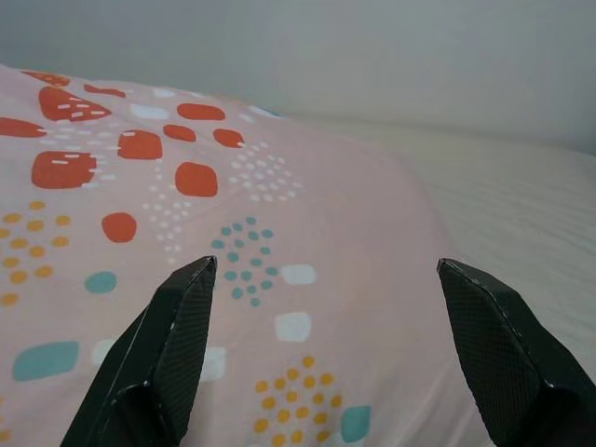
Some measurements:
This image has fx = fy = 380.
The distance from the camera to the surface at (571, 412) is 0.065 m.
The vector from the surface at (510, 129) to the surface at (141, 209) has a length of 0.928 m.
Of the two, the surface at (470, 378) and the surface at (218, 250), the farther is the surface at (218, 250).
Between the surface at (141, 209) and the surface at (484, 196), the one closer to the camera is the surface at (141, 209).
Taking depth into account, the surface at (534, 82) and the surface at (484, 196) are 0.287 m apart.
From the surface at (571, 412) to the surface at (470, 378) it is 0.028 m.
